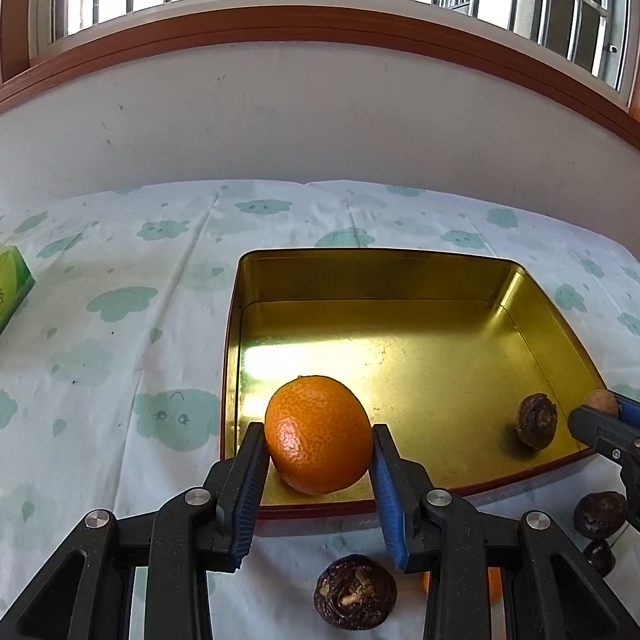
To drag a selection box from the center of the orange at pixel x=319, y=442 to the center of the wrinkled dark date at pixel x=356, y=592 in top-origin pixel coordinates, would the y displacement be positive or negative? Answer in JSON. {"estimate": "positive"}
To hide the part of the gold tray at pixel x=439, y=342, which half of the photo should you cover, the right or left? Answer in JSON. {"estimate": "right"}
